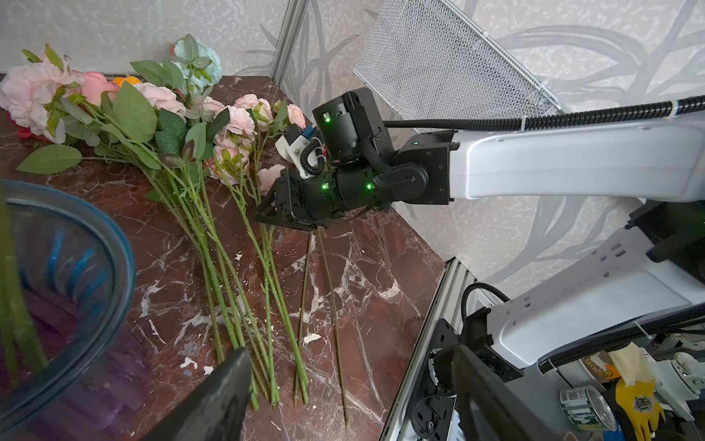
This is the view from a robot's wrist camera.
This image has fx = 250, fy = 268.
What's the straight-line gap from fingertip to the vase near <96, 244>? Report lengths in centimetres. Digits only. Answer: 13
